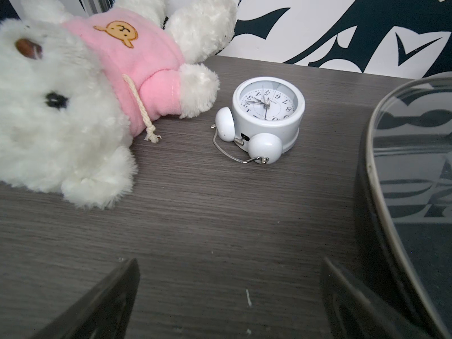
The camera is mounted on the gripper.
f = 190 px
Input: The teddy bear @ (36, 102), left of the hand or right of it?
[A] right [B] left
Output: B
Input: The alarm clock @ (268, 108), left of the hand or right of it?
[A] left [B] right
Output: B
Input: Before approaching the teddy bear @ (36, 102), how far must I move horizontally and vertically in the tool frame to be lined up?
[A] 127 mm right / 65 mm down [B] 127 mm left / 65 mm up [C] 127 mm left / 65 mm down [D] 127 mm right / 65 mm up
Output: B
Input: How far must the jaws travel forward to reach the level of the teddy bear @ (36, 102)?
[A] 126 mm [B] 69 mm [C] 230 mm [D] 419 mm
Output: B
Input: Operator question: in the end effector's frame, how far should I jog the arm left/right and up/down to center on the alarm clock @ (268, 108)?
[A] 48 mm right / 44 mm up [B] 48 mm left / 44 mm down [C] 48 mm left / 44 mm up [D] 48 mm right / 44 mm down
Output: A
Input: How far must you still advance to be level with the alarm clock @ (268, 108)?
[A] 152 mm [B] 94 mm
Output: A
